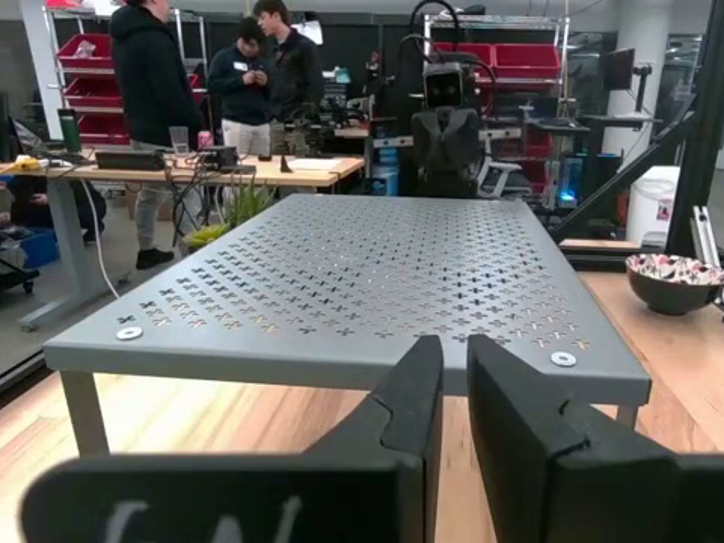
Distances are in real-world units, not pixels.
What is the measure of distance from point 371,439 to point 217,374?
0.467 feet

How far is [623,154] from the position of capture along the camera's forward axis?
4.011m

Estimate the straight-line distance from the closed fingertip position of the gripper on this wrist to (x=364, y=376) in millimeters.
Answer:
79

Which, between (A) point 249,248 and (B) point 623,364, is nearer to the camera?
(B) point 623,364

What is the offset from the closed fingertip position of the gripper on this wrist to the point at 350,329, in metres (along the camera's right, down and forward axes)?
(-0.026, 0.004, 0.098)

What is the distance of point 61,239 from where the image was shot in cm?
287.7

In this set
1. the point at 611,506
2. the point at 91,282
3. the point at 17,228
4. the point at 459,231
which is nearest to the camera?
the point at 611,506

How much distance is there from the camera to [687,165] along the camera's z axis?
2.149 ft

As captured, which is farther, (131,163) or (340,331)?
(131,163)

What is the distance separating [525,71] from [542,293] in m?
4.769

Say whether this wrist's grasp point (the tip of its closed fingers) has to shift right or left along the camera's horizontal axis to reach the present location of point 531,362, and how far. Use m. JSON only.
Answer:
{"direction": "right", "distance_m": 0.042}

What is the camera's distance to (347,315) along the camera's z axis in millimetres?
218

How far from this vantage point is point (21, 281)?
314.0 cm

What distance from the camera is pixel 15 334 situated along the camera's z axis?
264.6 centimetres

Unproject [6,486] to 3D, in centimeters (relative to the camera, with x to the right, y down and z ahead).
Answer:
(-23.3, 14.2, 34.4)

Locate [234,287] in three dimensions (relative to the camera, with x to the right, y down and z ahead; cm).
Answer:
(-6.2, 0.8, 25.1)

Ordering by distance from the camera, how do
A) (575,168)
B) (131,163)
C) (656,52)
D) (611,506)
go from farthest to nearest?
(575,168) > (656,52) > (131,163) > (611,506)

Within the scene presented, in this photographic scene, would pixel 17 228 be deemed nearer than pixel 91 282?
No

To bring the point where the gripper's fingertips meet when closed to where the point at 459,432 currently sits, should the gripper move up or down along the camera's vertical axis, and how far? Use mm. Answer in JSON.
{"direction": "down", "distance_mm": 111}

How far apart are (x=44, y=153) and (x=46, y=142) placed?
0.822 ft

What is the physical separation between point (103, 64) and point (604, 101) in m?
3.720

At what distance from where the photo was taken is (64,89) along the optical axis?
265.4 cm

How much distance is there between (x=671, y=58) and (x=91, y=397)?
4.805m

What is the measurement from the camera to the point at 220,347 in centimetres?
19.4

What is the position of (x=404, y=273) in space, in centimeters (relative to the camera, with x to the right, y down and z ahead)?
(2.4, 0.1, 26.8)

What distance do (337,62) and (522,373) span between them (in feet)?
16.828

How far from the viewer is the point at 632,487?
0.041m
